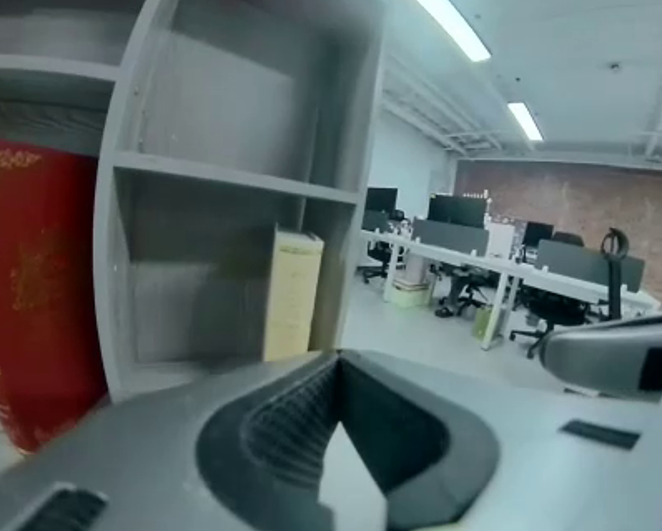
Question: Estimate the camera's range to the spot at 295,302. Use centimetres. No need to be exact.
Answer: Approx. 25 cm.

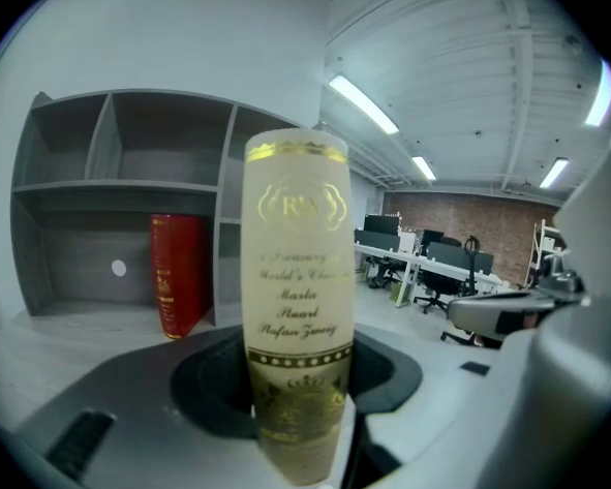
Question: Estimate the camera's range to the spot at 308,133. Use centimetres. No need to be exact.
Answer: Approx. 6 cm.

